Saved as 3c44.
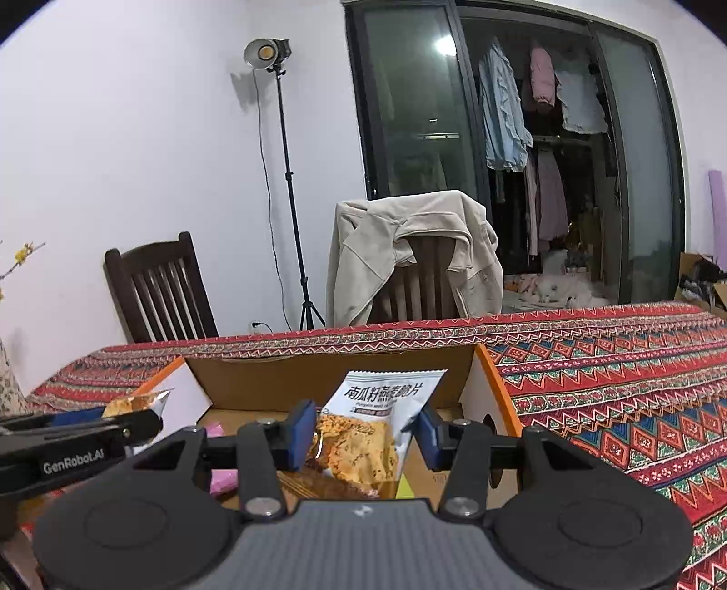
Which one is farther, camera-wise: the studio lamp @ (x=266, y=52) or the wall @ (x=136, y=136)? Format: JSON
{"value": "studio lamp"}

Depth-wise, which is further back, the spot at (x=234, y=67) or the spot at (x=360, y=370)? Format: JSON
{"value": "spot at (x=234, y=67)"}

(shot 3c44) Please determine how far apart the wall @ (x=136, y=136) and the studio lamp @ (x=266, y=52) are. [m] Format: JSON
{"value_m": 0.94}

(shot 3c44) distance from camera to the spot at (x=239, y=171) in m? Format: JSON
{"value_m": 1.38}

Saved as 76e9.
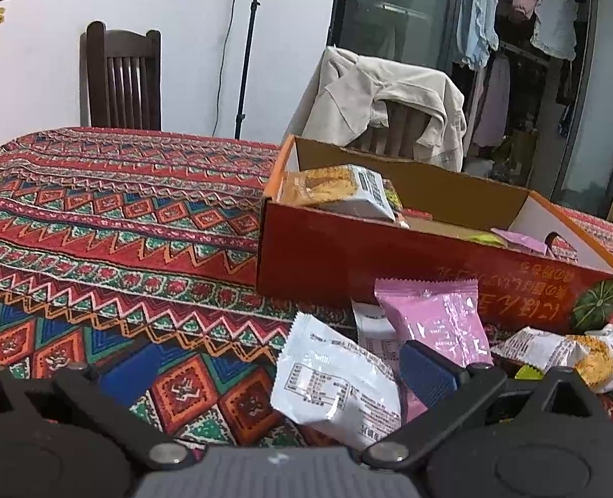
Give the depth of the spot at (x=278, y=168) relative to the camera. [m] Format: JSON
{"value_m": 0.28}

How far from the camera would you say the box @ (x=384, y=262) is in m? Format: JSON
{"value_m": 0.24}

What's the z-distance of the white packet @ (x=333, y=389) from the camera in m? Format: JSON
{"value_m": 0.16}

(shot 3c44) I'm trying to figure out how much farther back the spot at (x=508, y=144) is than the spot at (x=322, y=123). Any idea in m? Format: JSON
{"value_m": 0.44}

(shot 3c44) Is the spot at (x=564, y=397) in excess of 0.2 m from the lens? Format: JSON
{"value": true}

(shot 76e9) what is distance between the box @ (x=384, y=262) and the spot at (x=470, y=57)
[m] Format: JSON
{"value_m": 2.58}

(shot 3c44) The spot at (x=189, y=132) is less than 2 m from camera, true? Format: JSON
{"value": true}

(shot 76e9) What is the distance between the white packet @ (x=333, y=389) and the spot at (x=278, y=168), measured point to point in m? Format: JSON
{"value_m": 0.18}

